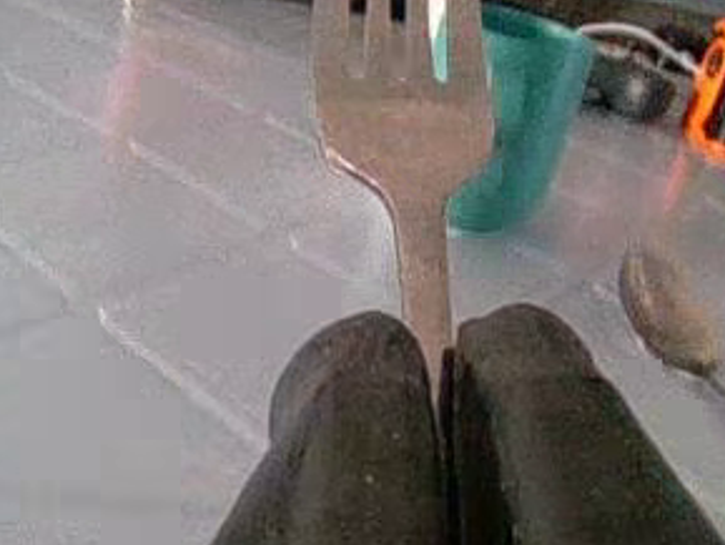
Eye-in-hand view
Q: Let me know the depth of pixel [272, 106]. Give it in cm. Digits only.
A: 58.7
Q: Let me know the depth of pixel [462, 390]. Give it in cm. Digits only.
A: 8.7
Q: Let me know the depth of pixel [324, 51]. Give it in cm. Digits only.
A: 14.0
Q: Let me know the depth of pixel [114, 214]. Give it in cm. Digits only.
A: 40.0
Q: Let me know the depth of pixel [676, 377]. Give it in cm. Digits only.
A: 38.5
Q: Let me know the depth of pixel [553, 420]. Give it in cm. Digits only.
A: 7.3
